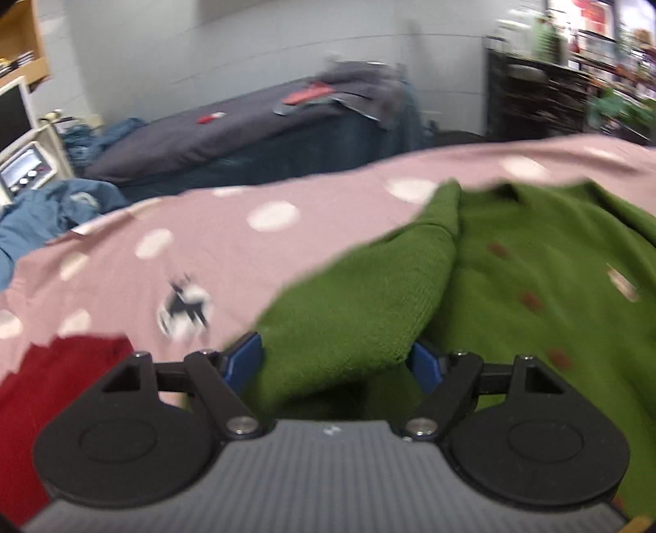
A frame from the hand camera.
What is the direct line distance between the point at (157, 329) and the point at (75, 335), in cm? 12.9 cm
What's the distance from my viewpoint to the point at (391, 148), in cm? 87.3 cm
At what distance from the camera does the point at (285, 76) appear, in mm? 1335 mm
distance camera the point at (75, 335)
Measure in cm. 26.8 cm
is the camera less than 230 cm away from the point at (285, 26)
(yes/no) yes
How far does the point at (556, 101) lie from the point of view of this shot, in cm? 72.3 cm
